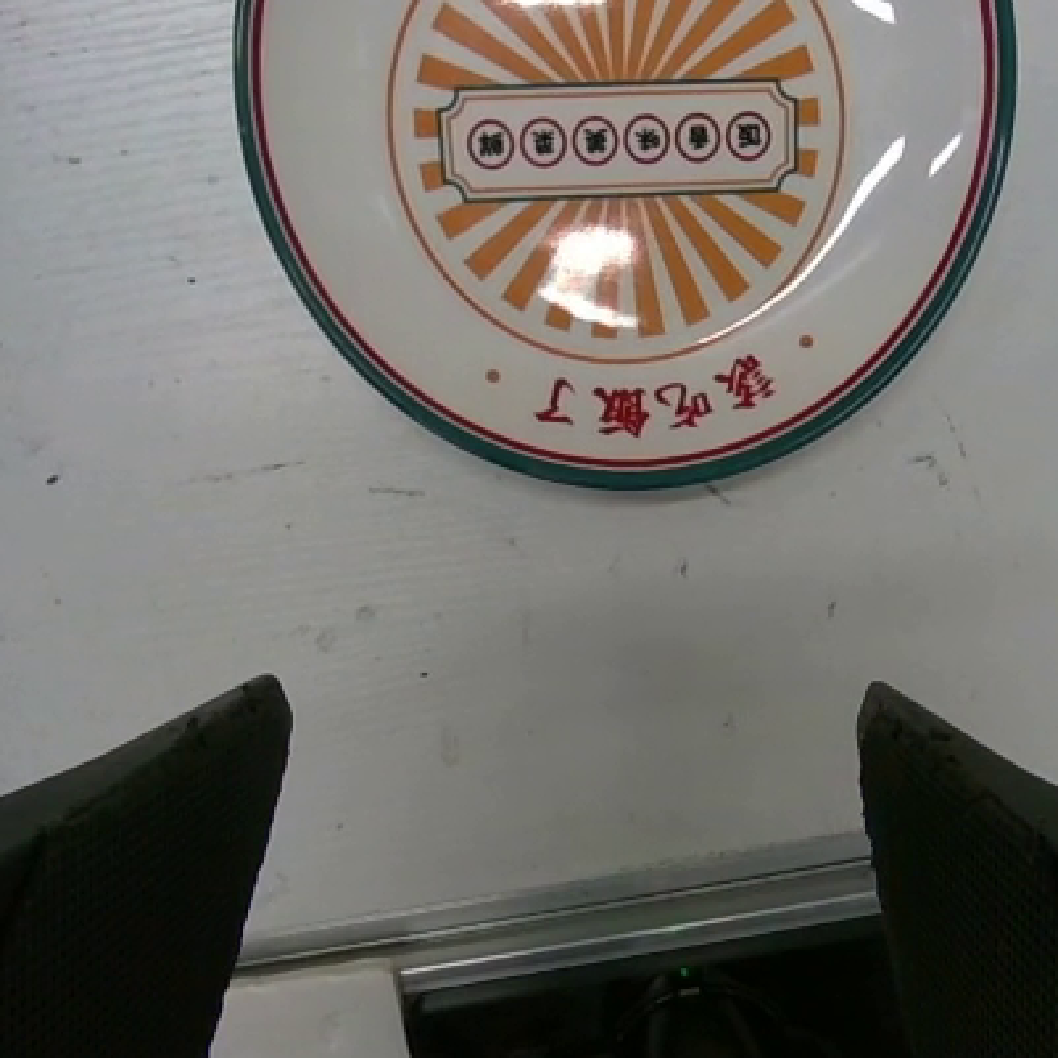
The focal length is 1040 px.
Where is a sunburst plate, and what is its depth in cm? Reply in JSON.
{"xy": [618, 180], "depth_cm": 28.3}
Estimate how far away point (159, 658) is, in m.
0.321
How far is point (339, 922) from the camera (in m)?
0.353
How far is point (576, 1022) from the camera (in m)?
0.368
